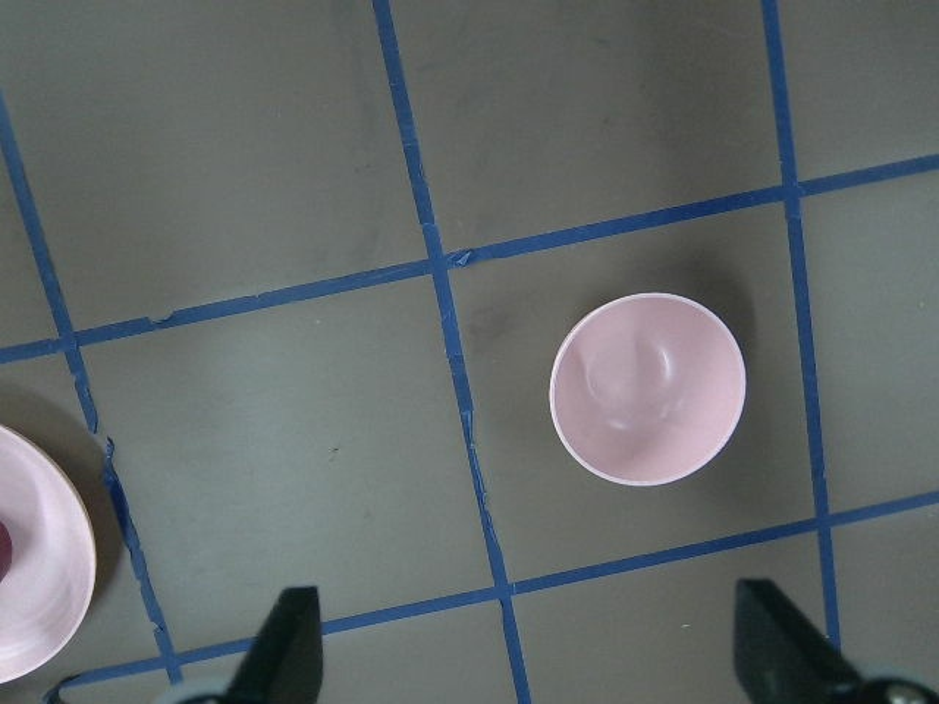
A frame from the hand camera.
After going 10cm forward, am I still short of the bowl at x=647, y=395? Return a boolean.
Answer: true
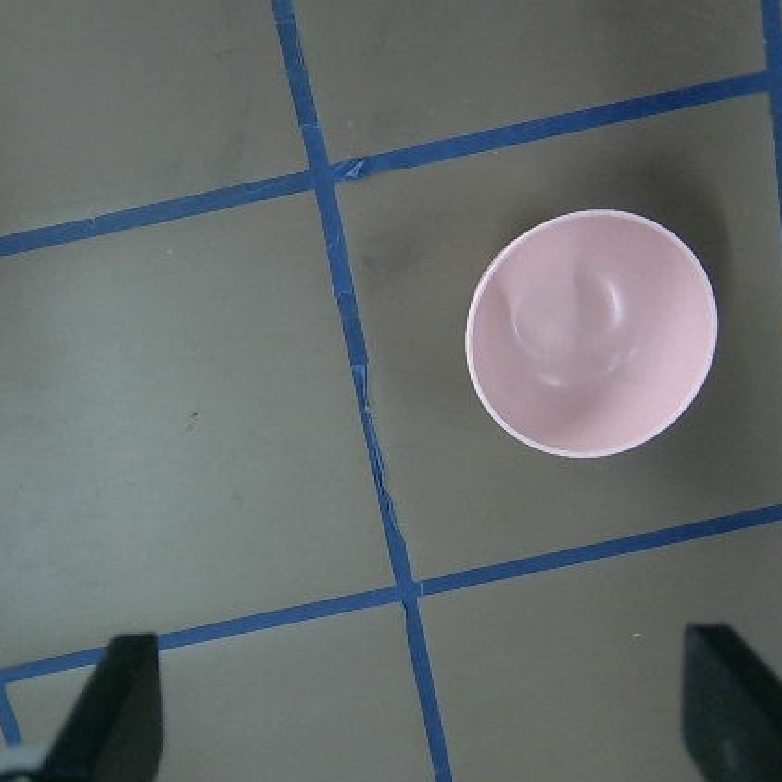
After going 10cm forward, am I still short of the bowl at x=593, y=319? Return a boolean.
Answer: true
